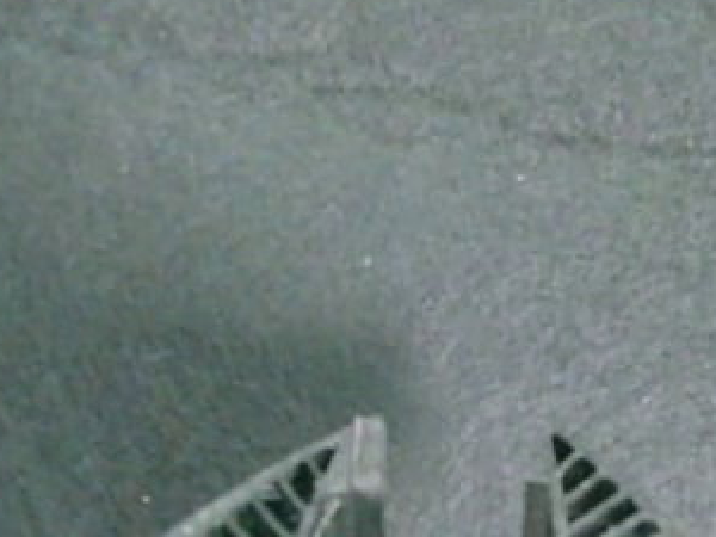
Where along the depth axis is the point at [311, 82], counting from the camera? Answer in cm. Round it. 17 cm
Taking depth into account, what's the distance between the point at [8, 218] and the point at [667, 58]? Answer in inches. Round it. 4 in
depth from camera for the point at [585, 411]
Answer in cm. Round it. 15 cm
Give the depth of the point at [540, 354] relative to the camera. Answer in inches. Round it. 6 in
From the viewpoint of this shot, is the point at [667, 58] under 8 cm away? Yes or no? no
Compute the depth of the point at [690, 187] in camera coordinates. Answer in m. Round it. 0.16 m
